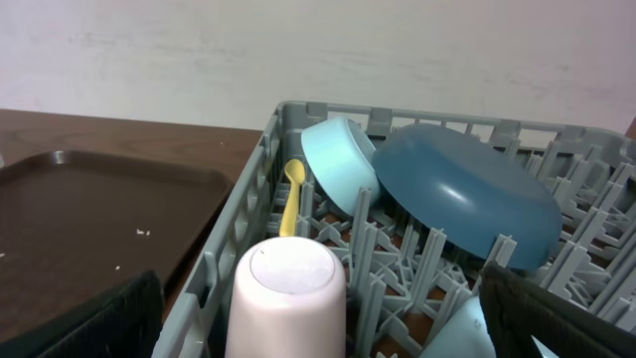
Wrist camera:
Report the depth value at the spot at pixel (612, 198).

0.418 metres

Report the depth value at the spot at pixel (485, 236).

0.263 metres

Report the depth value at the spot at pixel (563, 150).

0.480 metres

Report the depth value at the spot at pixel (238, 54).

0.561 metres

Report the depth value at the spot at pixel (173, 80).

0.589 metres

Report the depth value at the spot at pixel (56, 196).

0.401 metres

